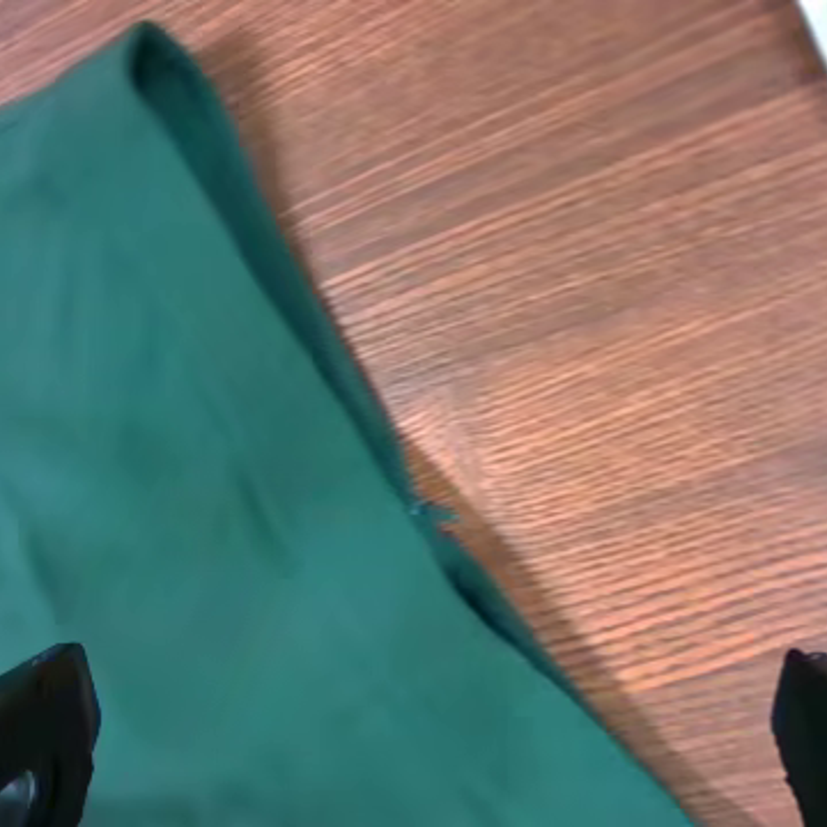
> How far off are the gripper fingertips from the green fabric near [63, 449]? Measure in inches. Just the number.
8.5
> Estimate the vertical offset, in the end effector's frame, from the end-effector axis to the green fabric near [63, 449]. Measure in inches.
1.9 down
